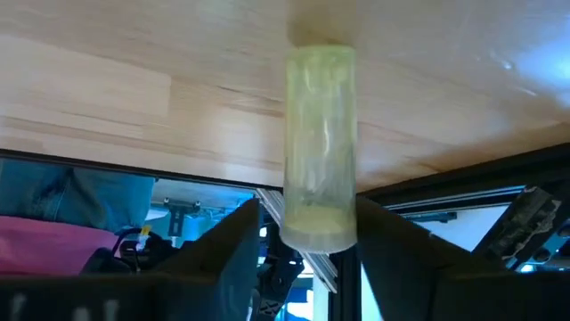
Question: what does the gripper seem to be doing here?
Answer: it seems to be picking up or placing a small container at a wooden surface.

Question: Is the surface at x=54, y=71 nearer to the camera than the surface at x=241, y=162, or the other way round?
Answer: the surface at x=54, y=71

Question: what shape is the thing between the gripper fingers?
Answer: it's roughly a cylinder, long and narrow.

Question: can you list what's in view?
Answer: a pale yellowish translucent container, dark gripper fingers, a light wooden surface, and some blue and pink things in the background.

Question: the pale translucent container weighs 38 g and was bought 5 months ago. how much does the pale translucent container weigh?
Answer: 38 g

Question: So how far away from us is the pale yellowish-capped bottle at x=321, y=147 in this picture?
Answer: roughly 0.09 m

